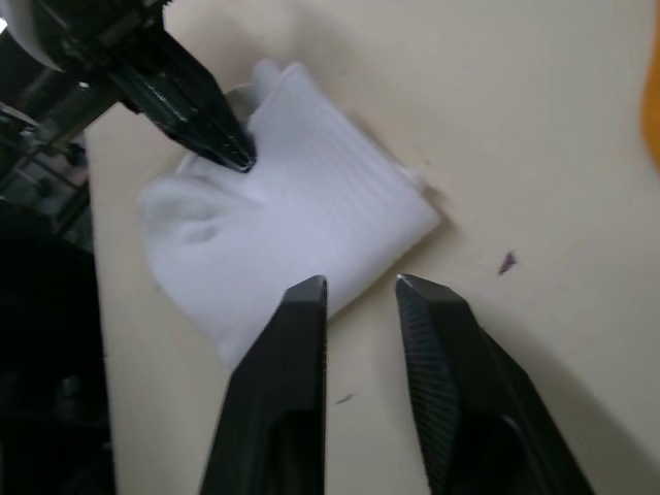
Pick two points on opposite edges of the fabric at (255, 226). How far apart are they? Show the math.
True span ≈ 9.4 cm
Endpoints: (173, 300), (360, 133)
Apparent span = √((360 − 173)² + (300 − 133)²) = 251 px
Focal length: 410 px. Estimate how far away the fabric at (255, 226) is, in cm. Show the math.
Depth = focal length × true span / apparent span = 410 × 9.4 / 251 = 15.4 cm
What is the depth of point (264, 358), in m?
0.07
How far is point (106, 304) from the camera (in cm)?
20.0
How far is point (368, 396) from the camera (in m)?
0.11
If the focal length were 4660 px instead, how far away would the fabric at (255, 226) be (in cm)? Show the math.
Depth = focal length × true span / apparent span = 4660 × 9.4 / 251 = 174.5 cm
